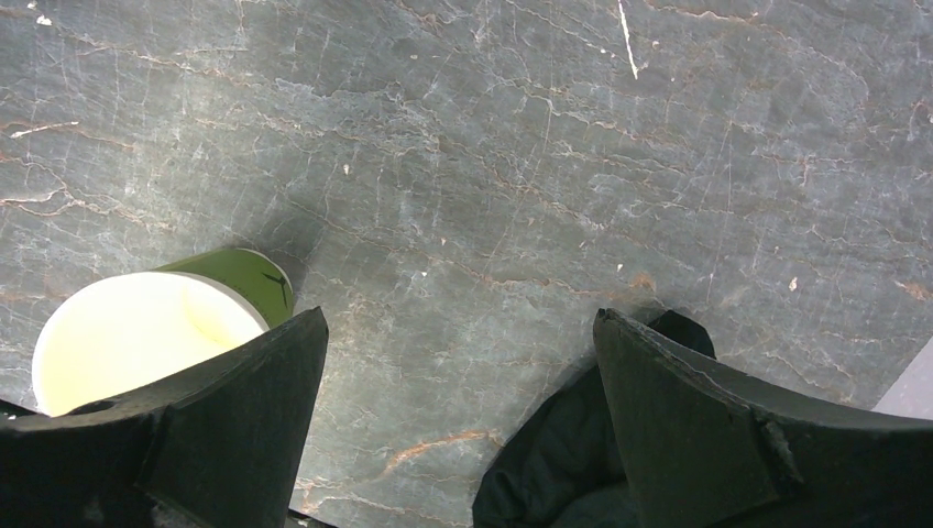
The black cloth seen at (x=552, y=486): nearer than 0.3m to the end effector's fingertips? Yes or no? Yes
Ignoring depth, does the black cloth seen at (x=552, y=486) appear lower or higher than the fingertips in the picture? Lower
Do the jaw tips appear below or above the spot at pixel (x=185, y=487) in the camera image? Above
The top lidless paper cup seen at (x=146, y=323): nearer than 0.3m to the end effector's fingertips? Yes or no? Yes
